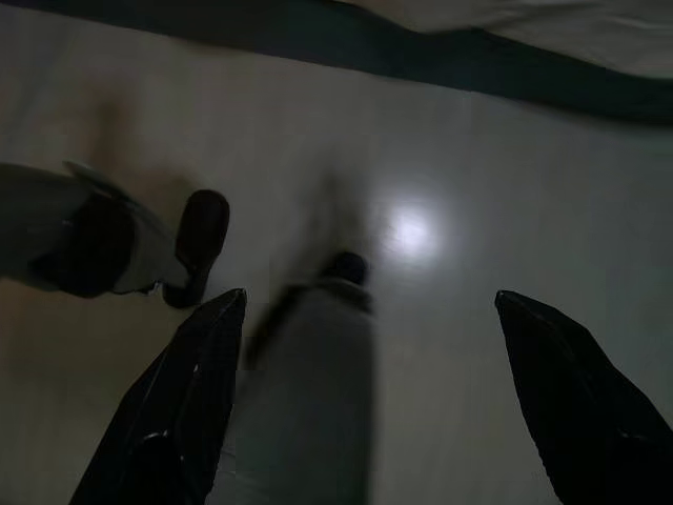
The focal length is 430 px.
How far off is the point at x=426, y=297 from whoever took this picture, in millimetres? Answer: Depth: 665 mm.
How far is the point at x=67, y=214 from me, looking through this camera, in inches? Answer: About 12.0 in.
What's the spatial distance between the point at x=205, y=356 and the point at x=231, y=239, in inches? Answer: I get 24.1 in.
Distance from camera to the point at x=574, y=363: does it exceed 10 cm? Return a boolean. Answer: false
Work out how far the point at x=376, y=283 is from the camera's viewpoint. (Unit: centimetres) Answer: Somewhere near 66.8 cm.
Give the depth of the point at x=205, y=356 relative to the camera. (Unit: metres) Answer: 0.081 m.
